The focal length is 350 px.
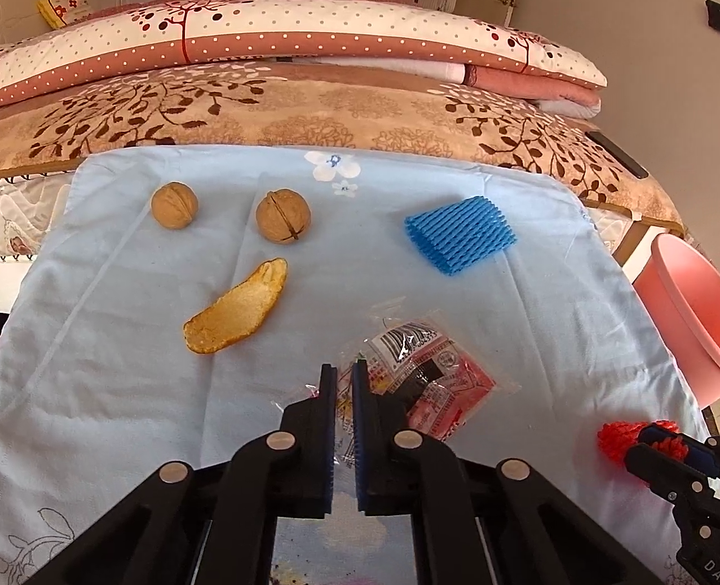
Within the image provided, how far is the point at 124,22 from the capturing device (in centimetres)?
35.4

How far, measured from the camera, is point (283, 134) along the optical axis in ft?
1.113

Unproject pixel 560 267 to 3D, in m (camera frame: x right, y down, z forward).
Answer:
(0.174, -0.020, 0.266)

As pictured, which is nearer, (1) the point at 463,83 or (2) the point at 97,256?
(2) the point at 97,256

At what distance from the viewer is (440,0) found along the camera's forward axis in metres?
2.419

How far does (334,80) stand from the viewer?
0.440 meters

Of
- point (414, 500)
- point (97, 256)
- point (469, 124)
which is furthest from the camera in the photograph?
point (469, 124)

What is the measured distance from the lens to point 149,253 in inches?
7.82

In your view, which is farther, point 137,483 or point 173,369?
point 173,369

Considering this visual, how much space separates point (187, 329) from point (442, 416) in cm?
12.0

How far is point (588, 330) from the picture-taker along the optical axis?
0.223 metres

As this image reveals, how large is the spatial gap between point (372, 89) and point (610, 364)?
443mm

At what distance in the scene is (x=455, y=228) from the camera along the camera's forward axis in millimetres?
247

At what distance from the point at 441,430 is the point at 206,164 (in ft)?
0.867

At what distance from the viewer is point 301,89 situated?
40.4 centimetres

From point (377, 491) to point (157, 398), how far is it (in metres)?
0.126

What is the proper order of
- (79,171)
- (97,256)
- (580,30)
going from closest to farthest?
(97,256)
(79,171)
(580,30)

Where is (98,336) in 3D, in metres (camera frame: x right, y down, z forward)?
(-0.145, 0.026, 0.153)

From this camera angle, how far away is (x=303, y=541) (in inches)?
4.50

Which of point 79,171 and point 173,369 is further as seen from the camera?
point 79,171

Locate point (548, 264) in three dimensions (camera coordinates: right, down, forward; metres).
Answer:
(0.162, -0.023, 0.266)

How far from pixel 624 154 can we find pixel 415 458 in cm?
76.8

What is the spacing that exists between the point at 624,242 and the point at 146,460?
2.610 ft
